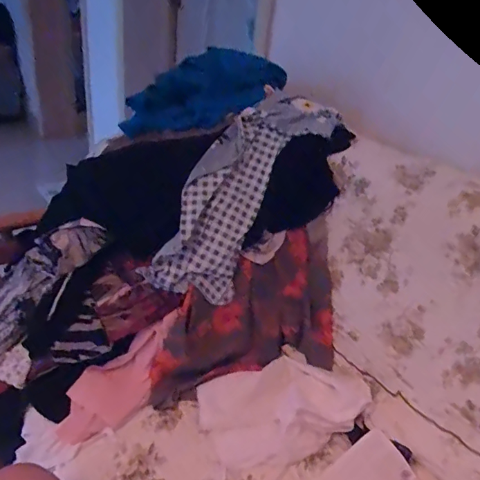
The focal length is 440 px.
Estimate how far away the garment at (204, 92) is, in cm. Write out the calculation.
Endpoints: (123, 133), (264, 57)
Real size ≈ 35.4 cm
Apparent size = √((264 − 123)² + (133 − 57)²) = 160 px
Distance = focal length × real size ÷ apparent size = 440 × 35.4 ÷ 160 = 97.3 cm
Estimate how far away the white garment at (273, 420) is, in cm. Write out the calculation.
Endpoints: (210, 436), (366, 384)
Real size ≈ 29.1 cm
Apparent size = √((366 − 210)² + (436 − 384)²) = 164 px
Distance = focal length × real size ÷ apparent size = 440 × 29.1 ÷ 164 = 78.1 cm
